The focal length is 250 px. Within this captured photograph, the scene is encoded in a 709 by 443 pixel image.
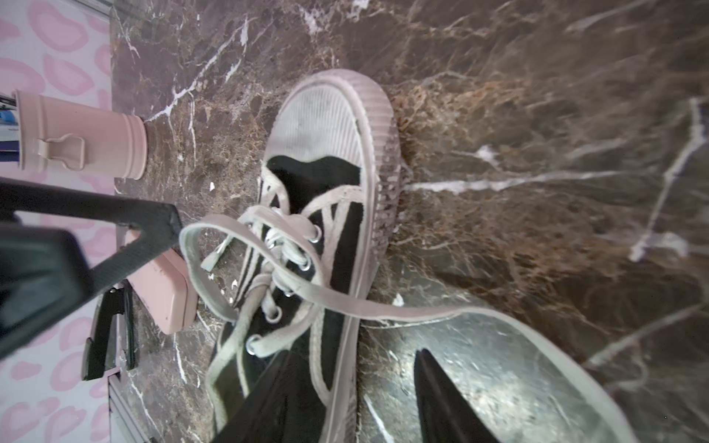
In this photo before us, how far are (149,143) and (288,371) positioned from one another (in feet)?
1.393

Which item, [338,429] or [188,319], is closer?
[338,429]

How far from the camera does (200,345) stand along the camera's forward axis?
0.303 m

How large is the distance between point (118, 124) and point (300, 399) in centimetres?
43.3

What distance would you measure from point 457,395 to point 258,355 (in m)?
0.092

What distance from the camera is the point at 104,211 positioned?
98 mm

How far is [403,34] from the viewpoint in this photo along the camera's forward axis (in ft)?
0.466

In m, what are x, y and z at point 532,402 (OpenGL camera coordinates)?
(0.083, -0.078, -0.115)

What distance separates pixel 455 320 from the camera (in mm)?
133

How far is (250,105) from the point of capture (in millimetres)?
226

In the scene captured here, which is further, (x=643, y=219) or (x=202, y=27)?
(x=202, y=27)

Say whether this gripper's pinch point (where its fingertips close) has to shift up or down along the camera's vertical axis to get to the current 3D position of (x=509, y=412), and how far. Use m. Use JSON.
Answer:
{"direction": "down", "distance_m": 0.036}

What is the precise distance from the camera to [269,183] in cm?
15.4

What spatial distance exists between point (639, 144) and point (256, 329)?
0.583 feet

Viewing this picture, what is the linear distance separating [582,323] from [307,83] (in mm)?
166

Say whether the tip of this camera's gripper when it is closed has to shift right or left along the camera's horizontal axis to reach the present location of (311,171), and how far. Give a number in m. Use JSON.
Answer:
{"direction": "left", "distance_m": 0.022}

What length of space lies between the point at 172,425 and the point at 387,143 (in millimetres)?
491

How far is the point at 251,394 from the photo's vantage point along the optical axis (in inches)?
2.80

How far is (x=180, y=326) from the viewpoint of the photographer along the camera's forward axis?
0.953 feet

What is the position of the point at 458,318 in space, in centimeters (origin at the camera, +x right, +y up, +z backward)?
(5.6, -4.8, -13.2)

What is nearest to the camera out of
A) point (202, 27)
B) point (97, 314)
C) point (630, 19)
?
point (630, 19)

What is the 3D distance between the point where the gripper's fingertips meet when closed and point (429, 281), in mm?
67

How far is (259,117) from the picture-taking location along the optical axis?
0.720 ft

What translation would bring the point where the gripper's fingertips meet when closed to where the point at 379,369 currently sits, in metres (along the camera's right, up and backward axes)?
(0.018, -0.039, -0.067)

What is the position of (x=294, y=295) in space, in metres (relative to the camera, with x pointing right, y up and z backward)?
(-0.030, -0.035, -0.128)

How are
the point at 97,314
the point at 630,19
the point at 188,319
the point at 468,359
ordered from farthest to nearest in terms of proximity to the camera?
the point at 97,314 → the point at 188,319 → the point at 468,359 → the point at 630,19

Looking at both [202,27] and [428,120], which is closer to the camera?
[428,120]
